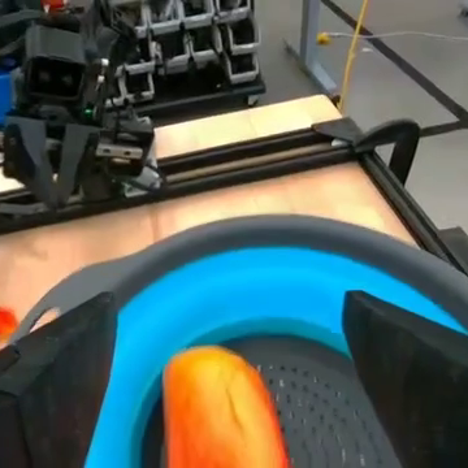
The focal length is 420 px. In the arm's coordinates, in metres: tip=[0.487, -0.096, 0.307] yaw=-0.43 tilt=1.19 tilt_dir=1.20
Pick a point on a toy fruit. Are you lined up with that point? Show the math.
Toy fruit: at (219, 410)
Where the gripper would land if it went straight down: (246, 446)
Gap right in the picture ≈ -0.012 m
Gap up in the picture ≈ 0.016 m
Picture right, in the arm's axes = (cos(yaw), sin(yaw)) = (cos(-0.43), sin(-0.43)) = (0.909, -0.417)
Picture up, in the arm's axes = (-sin(yaw), cos(yaw)) = (0.417, 0.909)
Move = gap right × picture right + gap up × picture up = -0.012 × (0.909, -0.417) + 0.016 × (0.417, 0.909) = (-0.004, 0.020) m
Target = tip + move = (0.487, -0.096) + (-0.004, 0.020) = (0.483, -0.076) m
Distance to move = √((-0.004)² + 0.020²) = 0.02040 m
Lined up (within 0.02 m)? 0.02040 ≥ 0.02, so no
